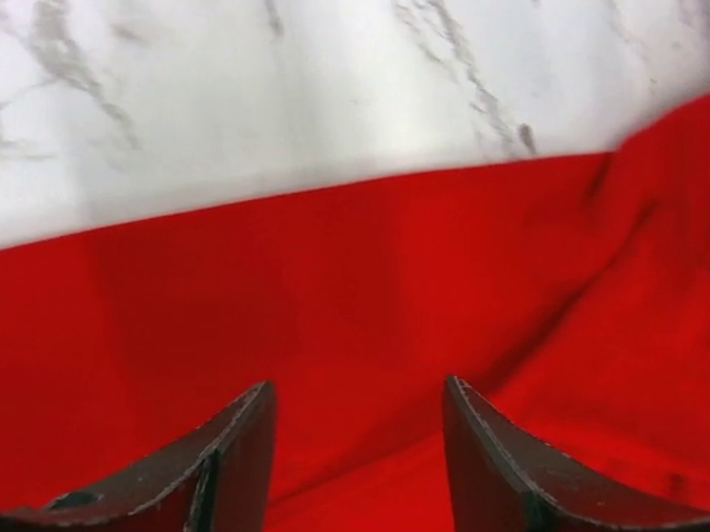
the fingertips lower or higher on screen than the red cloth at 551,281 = lower
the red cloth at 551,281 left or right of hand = right
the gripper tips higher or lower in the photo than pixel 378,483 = higher
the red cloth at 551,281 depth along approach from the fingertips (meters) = 0.10
